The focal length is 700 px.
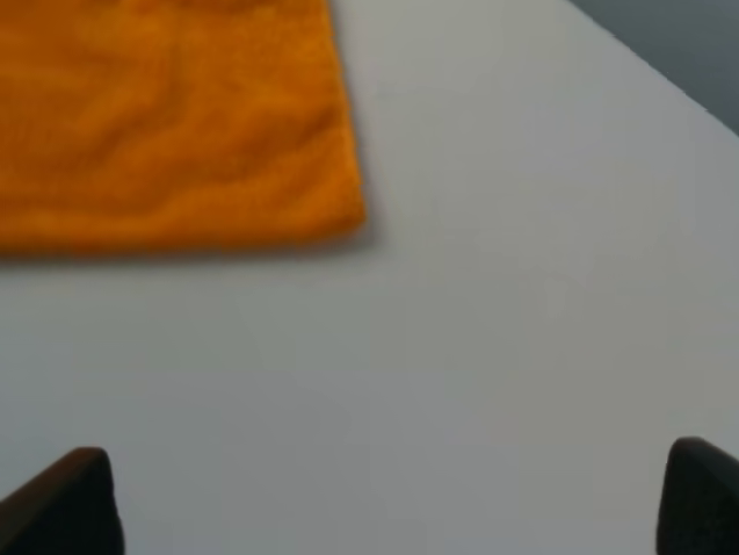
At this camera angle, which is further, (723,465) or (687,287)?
(687,287)

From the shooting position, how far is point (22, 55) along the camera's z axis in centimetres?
38.3

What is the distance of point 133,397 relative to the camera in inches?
13.51

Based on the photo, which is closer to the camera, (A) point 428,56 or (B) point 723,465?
(B) point 723,465

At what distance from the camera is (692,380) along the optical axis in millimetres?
444

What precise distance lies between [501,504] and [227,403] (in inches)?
6.16

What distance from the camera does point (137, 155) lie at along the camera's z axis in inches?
15.05

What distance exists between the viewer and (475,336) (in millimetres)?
407

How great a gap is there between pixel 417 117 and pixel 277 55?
0.302 ft

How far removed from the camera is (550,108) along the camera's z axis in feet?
1.544

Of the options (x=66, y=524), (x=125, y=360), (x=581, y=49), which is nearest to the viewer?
(x=66, y=524)

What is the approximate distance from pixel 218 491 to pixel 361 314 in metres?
0.117

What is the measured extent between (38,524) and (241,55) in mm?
370

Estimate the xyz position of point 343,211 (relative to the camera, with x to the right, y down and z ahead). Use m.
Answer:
(-0.015, -0.037, 0.401)

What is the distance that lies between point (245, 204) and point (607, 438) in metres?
0.248

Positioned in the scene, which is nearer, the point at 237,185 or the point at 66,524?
the point at 66,524

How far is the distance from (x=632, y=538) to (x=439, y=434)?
0.128 m

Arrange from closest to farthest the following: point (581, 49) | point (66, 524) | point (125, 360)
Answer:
point (66, 524), point (125, 360), point (581, 49)

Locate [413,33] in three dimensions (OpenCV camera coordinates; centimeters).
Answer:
(2.8, -15.7, 45.7)

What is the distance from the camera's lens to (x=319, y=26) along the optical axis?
1.448 feet

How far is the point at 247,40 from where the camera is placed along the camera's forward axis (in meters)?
0.427

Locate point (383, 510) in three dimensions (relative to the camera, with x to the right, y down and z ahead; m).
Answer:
(0.007, 0.119, 0.362)

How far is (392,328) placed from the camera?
1.290 feet
